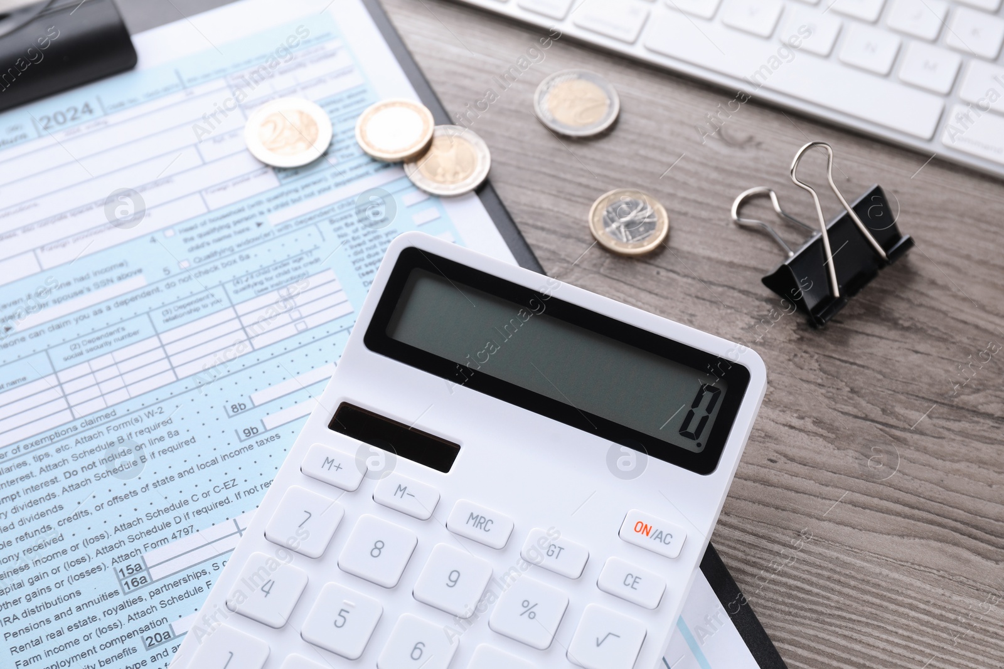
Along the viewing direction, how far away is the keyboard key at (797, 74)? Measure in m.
0.284 metres
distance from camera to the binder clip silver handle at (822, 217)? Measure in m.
0.274 metres
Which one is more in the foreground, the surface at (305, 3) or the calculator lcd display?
the calculator lcd display
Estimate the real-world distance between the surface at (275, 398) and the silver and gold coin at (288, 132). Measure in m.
0.085 metres
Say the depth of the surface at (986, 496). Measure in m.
0.255 metres
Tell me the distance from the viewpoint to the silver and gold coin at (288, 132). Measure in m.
0.293 metres
